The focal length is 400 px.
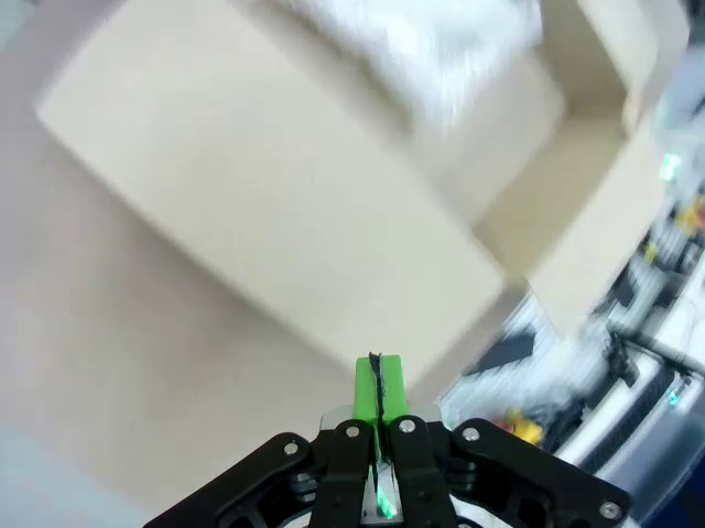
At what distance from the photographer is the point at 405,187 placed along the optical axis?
9.72 inches

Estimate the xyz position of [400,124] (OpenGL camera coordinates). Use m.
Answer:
(0.044, 0.128, -0.337)

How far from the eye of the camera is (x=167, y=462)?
0.372m

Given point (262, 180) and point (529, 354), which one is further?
point (529, 354)

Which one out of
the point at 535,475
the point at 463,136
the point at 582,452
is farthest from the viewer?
the point at 582,452

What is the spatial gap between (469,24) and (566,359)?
68.5cm

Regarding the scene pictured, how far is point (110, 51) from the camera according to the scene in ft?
0.551

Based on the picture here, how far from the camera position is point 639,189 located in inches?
12.73

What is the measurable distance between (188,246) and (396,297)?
0.445 feet

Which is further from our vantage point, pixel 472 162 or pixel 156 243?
pixel 472 162

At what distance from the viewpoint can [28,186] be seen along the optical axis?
0.256 meters

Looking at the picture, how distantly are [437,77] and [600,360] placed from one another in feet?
2.545

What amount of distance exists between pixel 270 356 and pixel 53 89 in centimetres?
29.2

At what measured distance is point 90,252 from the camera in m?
0.291

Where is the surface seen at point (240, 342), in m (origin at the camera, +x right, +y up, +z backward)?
(-0.102, -0.068, -0.356)

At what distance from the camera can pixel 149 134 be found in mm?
189

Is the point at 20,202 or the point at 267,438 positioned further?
the point at 267,438

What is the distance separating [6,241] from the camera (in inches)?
10.25

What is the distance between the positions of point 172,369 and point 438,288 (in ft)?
0.831

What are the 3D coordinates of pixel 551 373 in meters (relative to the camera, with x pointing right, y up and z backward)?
(0.403, -0.210, -0.717)

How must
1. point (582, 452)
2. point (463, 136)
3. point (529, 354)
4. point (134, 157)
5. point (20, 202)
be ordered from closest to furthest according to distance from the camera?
point (134, 157) < point (20, 202) < point (463, 136) < point (529, 354) < point (582, 452)

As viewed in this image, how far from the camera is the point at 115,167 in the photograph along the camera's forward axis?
18.7cm

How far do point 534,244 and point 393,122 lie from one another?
0.161m
